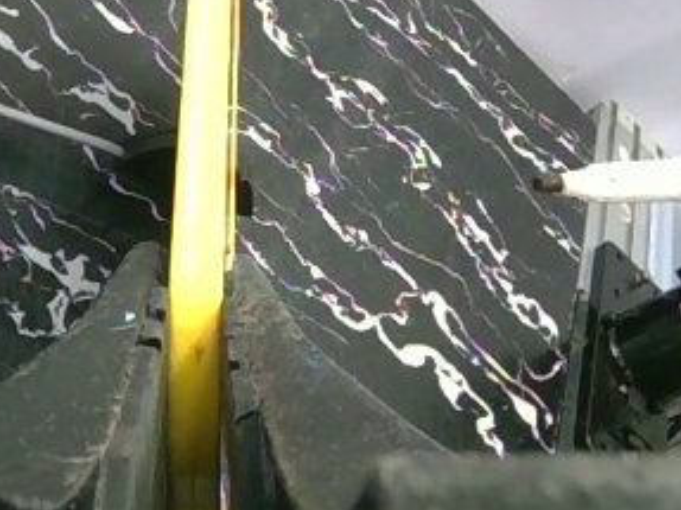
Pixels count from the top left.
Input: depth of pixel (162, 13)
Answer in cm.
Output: 54.3
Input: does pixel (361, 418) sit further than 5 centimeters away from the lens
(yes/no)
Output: Yes.
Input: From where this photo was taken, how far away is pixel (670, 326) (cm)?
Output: 66.0
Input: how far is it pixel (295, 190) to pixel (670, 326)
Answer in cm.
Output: 26.0
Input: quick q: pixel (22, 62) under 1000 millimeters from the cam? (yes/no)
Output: Yes.
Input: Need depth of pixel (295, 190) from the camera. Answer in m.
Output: 0.551
